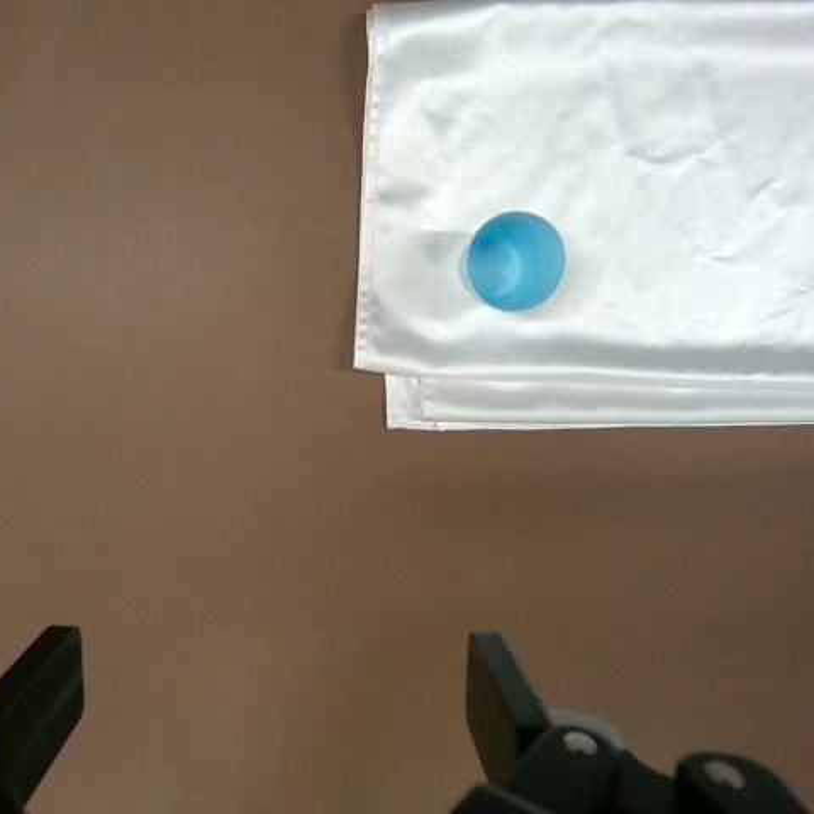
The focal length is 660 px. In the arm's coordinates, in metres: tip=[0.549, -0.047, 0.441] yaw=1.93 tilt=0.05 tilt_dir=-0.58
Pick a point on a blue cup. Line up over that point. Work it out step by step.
Blue cup: pixel (518, 250)
Where the gripper would land: (324, 426)
Offset right in the picture ~ 0.159 m
Offset up in the picture ~ 0.148 m
Picture right, in the arm's axes = (cos(yaw), sin(yaw)) = (cos(1.93), sin(1.93)) = (-0.352, 0.936)
Picture up, in the arm's axes = (-sin(yaw), cos(yaw)) = (-0.936, -0.352)
Move = offset right * picture right + offset up * picture up = 0.159 * (-0.352, 0.936) + 0.148 * (-0.936, -0.352) = (-0.194, 0.097) m
New position = tip + move = (0.549, -0.047) + (-0.194, 0.097) = (0.355, 0.050) m
Distance to move = sqrt((-0.194)**2 + 0.097**2) = 0.217 m
Lined up before moving (within 0.02 m)? 0.217 >= 0.02, so no
